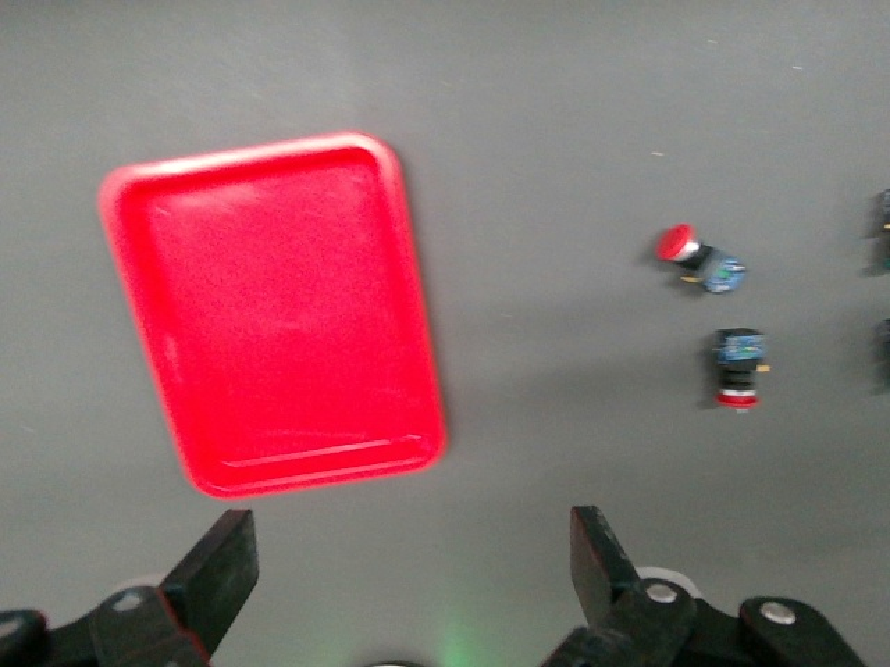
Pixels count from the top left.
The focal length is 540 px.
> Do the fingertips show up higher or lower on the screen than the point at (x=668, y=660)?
higher
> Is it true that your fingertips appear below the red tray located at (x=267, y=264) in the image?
yes
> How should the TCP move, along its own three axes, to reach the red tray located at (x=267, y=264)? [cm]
left by 16.5 cm, up by 10.3 cm, forward by 36.2 cm
